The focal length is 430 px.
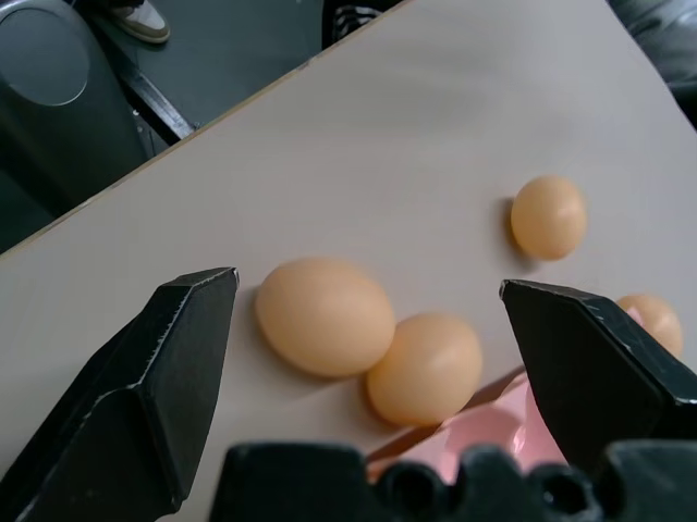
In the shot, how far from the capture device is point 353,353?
0.14 metres

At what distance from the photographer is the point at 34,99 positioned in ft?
0.84

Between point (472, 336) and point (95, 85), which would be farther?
point (95, 85)

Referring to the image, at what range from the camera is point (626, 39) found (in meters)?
0.51

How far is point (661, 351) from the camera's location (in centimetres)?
6.4

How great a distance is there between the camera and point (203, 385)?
78 mm

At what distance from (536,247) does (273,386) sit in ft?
0.53

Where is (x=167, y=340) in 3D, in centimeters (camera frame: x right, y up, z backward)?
(-2.6, -1.2, -6.4)

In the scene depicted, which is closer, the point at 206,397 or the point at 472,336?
the point at 206,397

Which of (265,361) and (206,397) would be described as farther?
(265,361)

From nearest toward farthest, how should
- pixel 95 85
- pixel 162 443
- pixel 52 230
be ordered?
pixel 162 443
pixel 52 230
pixel 95 85

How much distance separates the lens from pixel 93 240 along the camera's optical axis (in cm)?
13.6

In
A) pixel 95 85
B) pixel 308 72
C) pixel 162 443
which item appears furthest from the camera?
pixel 95 85

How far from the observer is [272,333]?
0.14 meters

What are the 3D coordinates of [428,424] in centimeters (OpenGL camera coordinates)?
(2.9, -5.9, -15.2)

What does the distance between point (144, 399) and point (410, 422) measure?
0.11 meters

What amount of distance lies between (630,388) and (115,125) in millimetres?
352

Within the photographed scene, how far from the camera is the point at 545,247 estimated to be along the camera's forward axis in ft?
0.76

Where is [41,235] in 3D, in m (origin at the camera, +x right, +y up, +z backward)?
(-0.091, 0.007, -0.129)

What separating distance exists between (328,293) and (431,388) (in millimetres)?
50

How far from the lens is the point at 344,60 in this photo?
228 mm

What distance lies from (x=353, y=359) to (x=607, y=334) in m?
0.09
